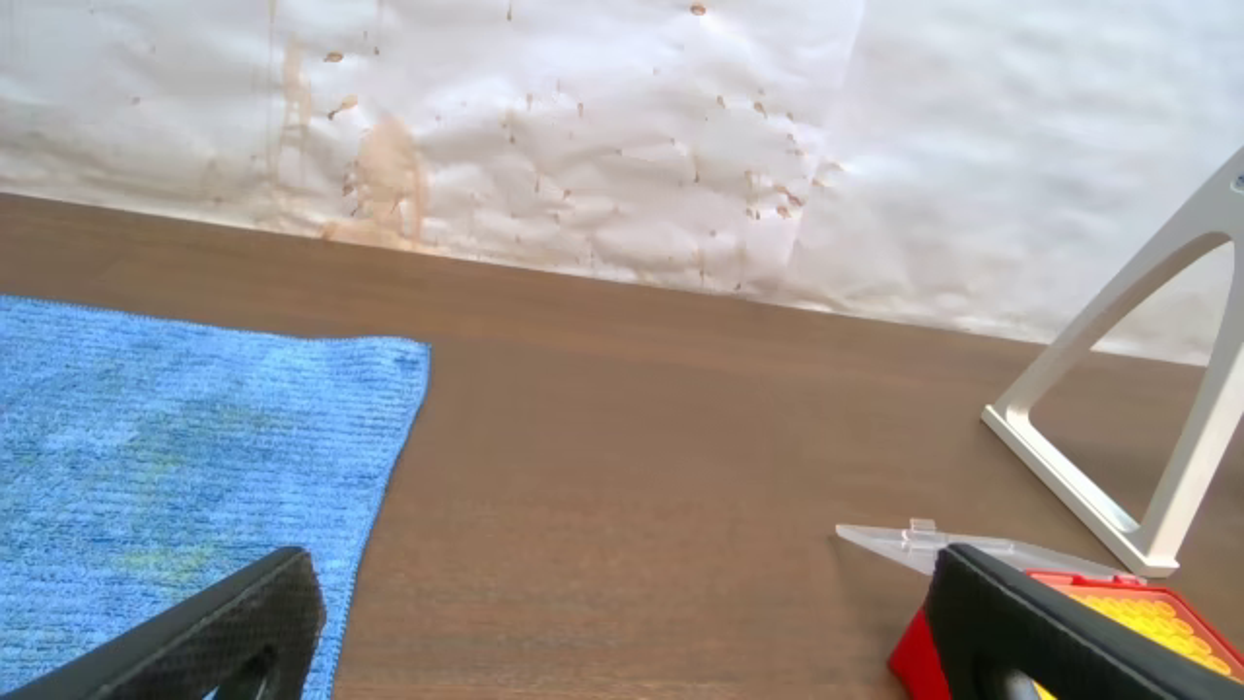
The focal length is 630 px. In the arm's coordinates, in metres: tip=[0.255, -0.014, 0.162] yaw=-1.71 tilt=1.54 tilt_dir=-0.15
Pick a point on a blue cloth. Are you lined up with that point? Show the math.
Blue cloth: pixel (201, 440)
Spot straight below the gripper: below the picture
Gap right in the picture ~ -0.199 m
Gap up in the picture ~ 0.189 m
Picture right, in the arm's axes = (cos(yaw), sin(yaw)) = (cos(-1.71), sin(-1.71)) = (-0.139, -0.990)
Picture up, in the arm's axes = (-sin(yaw), cos(yaw)) = (0.990, -0.139)
Move = gap right * picture right + gap up * picture up = -0.199 * (-0.139, -0.990) + 0.189 * (0.990, -0.139) = (0.215, 0.171) m
Target = tip + move = (0.255, -0.014) + (0.215, 0.171) = (0.470, 0.157) m
Length of the move = sqrt(0.215**2 + 0.171**2) = 0.275 m
Lined up (within 0.02 m)? 0.275 >= 0.02, so no
